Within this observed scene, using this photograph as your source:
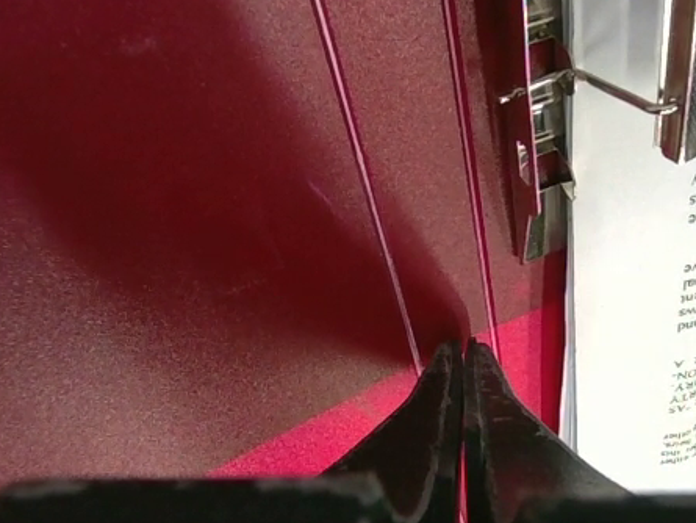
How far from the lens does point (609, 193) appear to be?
11.9 cm

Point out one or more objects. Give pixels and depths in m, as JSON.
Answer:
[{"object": "red folder", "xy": [110, 177], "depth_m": 0.101}]

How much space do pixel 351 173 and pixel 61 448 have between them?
0.07m

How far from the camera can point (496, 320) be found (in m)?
0.14

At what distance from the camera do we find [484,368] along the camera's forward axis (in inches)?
4.85

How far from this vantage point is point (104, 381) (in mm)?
121

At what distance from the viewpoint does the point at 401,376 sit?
0.473ft

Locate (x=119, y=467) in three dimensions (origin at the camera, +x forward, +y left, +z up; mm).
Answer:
(132, 41, -38)

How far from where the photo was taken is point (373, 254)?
123 millimetres

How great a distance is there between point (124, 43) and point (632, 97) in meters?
0.07

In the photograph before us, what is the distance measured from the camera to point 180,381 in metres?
0.13

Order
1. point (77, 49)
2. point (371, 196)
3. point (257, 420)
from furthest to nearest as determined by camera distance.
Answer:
point (257, 420), point (371, 196), point (77, 49)

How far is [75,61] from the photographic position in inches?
3.59

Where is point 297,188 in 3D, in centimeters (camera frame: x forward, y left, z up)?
(11.1, 0.7, 1.1)

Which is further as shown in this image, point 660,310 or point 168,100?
point 660,310

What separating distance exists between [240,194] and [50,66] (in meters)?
0.03

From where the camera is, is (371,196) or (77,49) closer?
(77,49)

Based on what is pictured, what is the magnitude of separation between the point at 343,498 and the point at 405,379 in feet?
0.38
